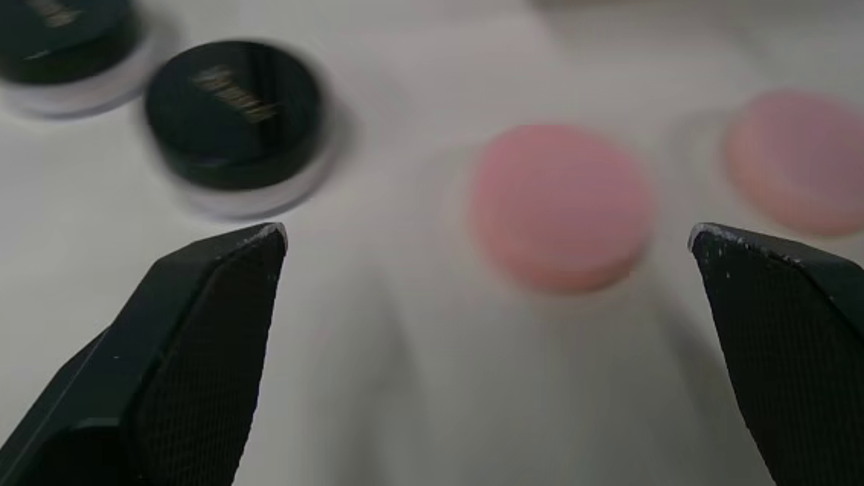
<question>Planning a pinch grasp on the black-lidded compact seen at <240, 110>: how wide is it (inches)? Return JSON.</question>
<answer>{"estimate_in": 1.9}</answer>
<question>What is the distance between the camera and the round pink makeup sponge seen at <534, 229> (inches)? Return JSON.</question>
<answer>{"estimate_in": 6.5}</answer>
